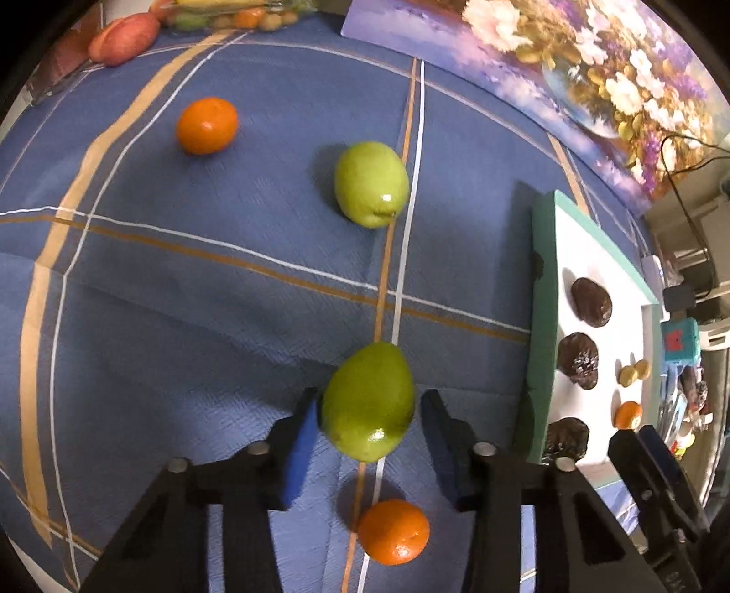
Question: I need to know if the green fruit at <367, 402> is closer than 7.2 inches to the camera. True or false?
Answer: true

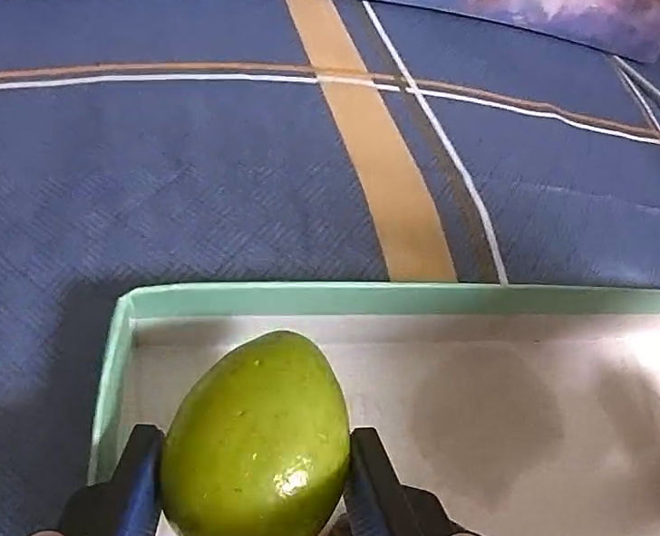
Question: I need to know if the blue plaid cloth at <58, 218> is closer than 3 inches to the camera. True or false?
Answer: false

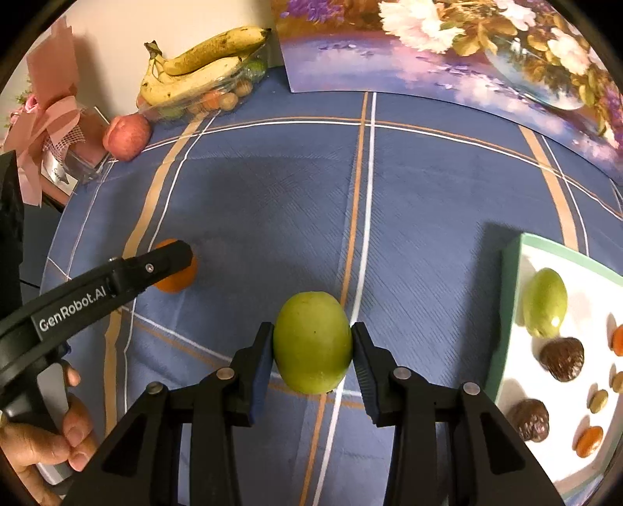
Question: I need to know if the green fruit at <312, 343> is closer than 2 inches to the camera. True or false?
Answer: false

